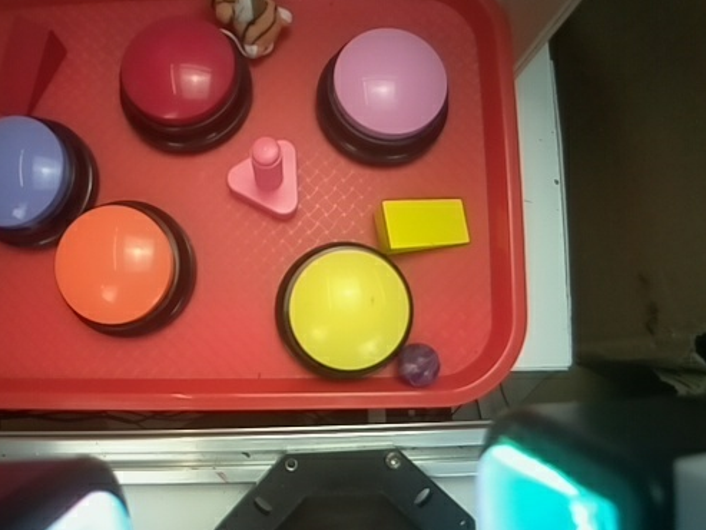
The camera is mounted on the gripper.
- Trimming the picture strip by strip from its bottom, does the small hot-pink toy bolt seen at (x=267, y=176) survive longer than the pink button seen at (x=388, y=89)?
- no
- If I tell a helper to swap the small hot-pink toy bolt seen at (x=267, y=176) with the pink button seen at (x=388, y=89), in which direction would they carry the pink button seen at (x=388, y=89) across the image, right or left?
- left
- Hauling the pink button seen at (x=388, y=89) over to the small hot-pink toy bolt seen at (x=267, y=176), which side of the pink button seen at (x=388, y=89) is the leading side, left or right?
- left
